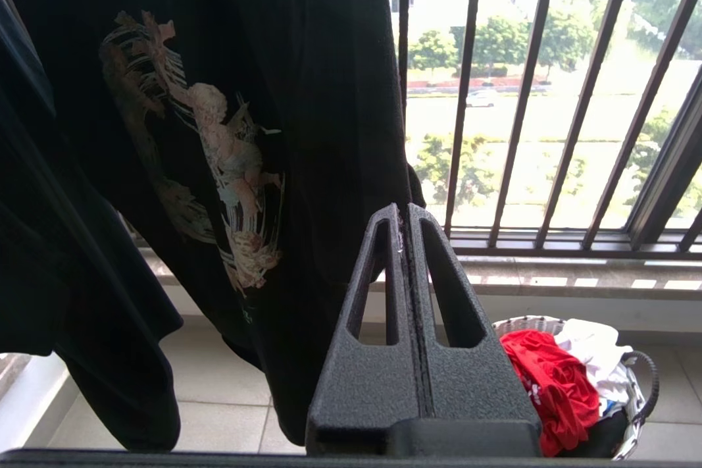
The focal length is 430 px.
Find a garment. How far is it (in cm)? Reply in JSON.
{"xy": [549, 370], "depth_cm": 80.3}
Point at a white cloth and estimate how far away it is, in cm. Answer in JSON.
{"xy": [587, 338], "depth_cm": 90.4}
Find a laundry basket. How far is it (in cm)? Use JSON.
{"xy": [639, 407], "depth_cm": 80.6}
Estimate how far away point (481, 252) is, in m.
1.16
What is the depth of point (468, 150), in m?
1.01
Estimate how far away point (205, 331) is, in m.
1.38
